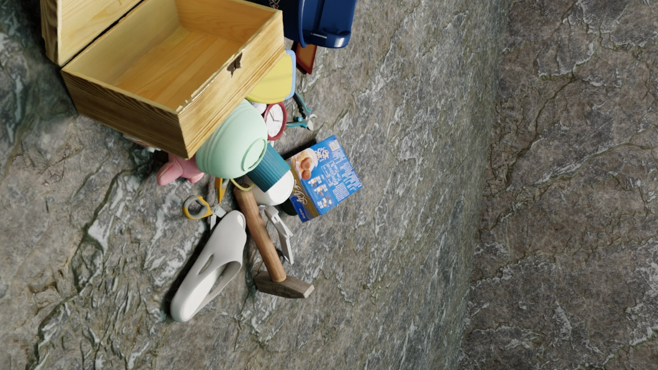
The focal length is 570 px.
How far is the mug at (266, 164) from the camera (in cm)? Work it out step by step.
Edges: (252, 181), (280, 155)
Real size parallel to the image plane ≈ 8.0 cm
Size in the image = √((280 − 252)² + (181 − 155)²) = 38 px
Distance = focal length × real size / size in the image = 570 × 8.0 / 38 = 120.0 cm
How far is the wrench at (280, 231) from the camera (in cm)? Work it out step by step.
Edges: (268, 206), (293, 263)
Real size parallel to the image plane ≈ 14.9 cm
Size in the image = √((293 − 268)² + (263 − 206)²) = 62 px
Distance = focal length × real size / size in the image = 570 × 14.9 / 62 = 137.0 cm
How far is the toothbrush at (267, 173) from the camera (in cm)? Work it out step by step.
Edges: (268, 141), (268, 206)
Real size parallel to the image plane ≈ 15.1 cm
Size in the image = 206 − 141 = 65 px
Distance = focal length × real size / size in the image = 570 × 15.1 / 65 = 132.4 cm
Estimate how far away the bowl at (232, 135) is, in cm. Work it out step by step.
Edges: (257, 109), (201, 171)
Real size parallel to the image plane ≈ 14.6 cm
Size in the image = √((257 − 201)² + (171 − 109)²) = 84 px
Distance = focal length × real size / size in the image = 570 × 14.6 / 84 = 99.1 cm
